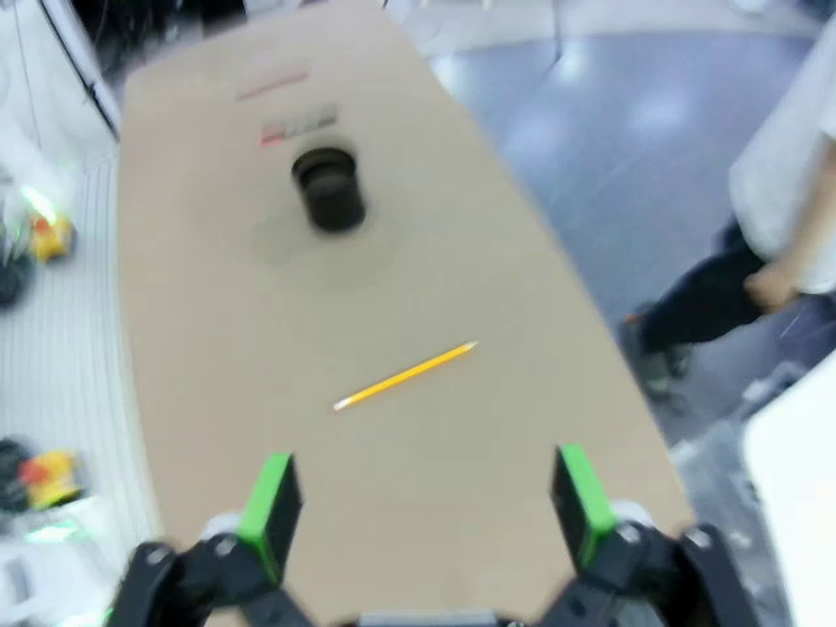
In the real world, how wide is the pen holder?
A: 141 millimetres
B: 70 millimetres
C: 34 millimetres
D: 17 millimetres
B
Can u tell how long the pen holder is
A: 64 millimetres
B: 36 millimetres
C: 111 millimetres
C
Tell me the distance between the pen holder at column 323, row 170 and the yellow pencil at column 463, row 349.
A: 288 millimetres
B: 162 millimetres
A
